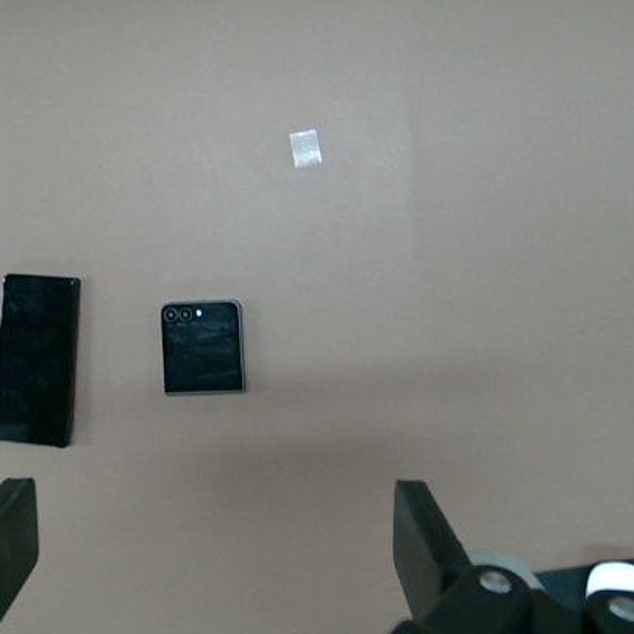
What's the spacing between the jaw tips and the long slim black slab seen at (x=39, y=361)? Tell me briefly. About 43.6 centimetres.
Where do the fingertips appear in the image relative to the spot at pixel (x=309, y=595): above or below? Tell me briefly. In the image, the fingertips are above the spot at pixel (x=309, y=595).
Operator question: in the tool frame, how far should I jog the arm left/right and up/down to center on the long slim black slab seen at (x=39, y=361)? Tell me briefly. Move the gripper 18.8 centimetres left and 6.0 centimetres down.
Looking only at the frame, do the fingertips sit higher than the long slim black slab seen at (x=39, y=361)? No.
